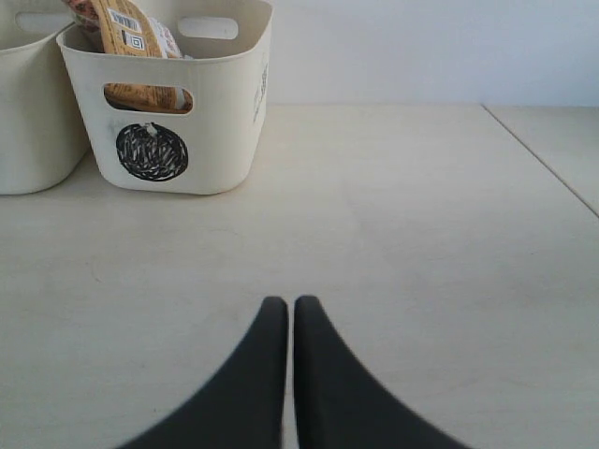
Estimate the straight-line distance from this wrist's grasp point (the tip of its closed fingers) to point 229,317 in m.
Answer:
0.236

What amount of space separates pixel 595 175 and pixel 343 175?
293mm

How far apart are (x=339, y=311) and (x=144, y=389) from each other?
0.480 feet

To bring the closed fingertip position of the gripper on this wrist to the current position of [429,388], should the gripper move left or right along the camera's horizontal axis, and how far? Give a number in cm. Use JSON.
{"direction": "right", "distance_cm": 8.6}

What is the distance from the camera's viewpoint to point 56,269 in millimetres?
378

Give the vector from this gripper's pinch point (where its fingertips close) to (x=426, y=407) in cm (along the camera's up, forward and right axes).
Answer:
(-9.6, 17.3, 8.1)

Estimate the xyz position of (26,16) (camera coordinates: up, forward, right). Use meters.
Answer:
(0.232, 0.570, -0.333)

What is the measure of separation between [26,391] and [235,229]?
0.200 meters

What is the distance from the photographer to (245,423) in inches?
2.52

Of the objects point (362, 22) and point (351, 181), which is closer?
point (351, 181)

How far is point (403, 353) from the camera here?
32.6cm

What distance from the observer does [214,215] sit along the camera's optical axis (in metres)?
0.446

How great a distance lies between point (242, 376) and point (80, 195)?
1.433ft

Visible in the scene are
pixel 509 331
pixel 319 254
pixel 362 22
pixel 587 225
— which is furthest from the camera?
pixel 362 22

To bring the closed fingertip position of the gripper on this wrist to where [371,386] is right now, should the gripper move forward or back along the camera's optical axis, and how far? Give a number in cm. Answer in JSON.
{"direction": "back", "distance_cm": 4.4}

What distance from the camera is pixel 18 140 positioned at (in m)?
0.421

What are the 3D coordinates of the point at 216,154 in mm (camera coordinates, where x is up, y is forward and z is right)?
(48, 440, -78)

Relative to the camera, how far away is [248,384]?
0.249 ft

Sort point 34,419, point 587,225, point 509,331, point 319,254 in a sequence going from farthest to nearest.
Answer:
point 587,225 > point 319,254 > point 509,331 > point 34,419

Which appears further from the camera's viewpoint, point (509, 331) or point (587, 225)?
point (587, 225)

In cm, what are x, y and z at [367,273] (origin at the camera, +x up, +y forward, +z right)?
(-5.8, 38.9, 5.8)

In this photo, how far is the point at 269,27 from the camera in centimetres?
46.0

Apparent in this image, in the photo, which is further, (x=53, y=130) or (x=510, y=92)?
(x=510, y=92)

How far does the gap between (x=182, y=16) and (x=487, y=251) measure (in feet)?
1.482

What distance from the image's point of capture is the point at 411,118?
0.643 m

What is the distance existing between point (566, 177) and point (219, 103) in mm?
400

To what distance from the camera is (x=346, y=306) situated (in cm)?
35.8
